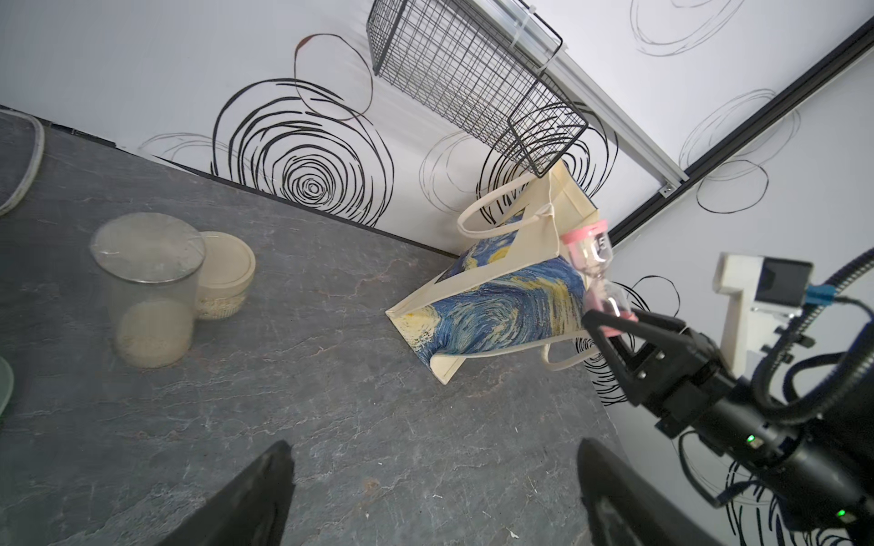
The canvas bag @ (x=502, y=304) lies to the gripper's right.
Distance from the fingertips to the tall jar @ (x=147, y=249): 28.2 centimeters.
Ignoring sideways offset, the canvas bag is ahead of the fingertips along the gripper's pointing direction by 33.6 centimeters.
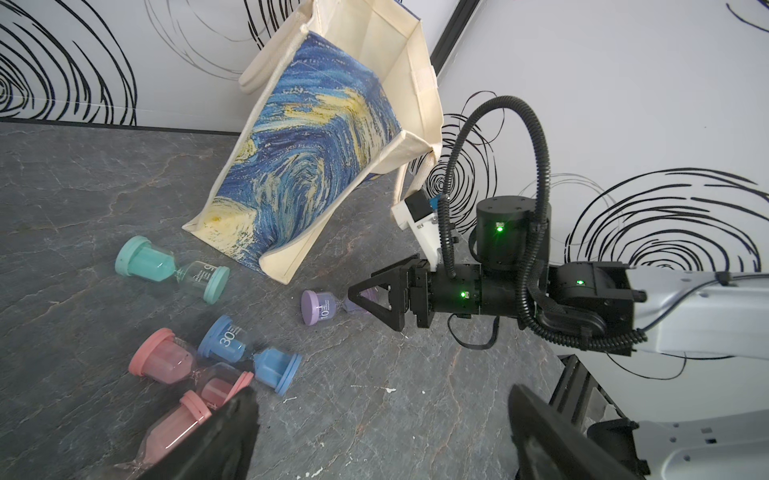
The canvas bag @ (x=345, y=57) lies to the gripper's left.
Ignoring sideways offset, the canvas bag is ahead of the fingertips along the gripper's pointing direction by 20.0 centimeters.
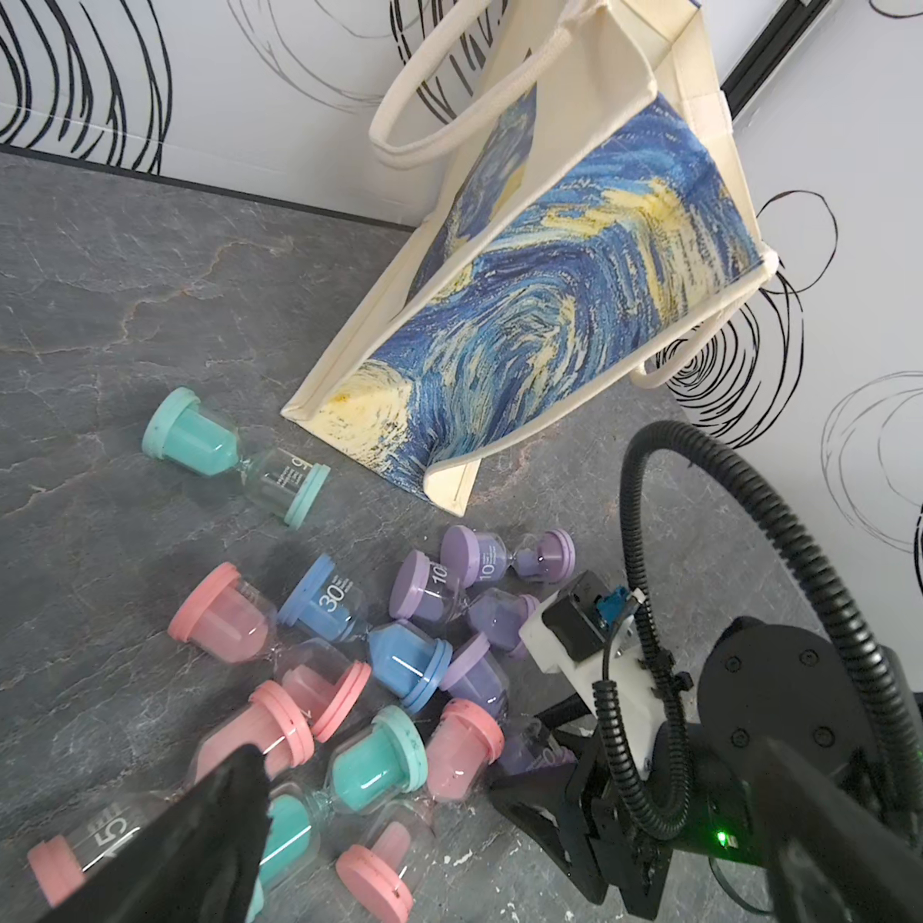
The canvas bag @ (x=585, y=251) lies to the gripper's right.
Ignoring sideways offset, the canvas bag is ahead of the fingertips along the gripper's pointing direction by 25.6 centimeters.
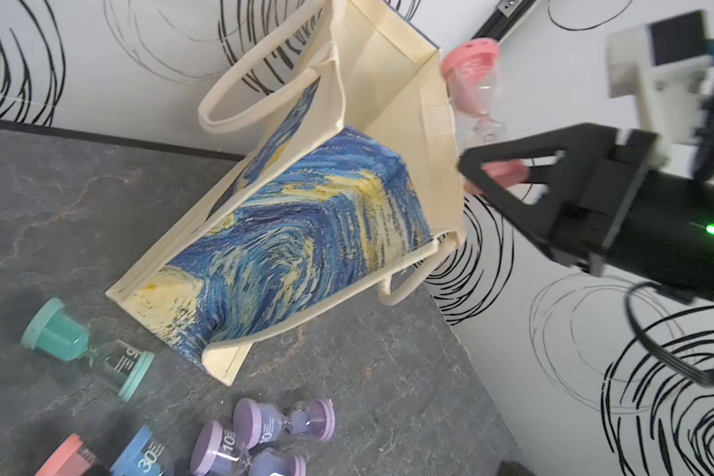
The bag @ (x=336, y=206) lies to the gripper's right.
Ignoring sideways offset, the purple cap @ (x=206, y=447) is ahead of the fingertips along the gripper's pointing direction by 18.1 centimeters.
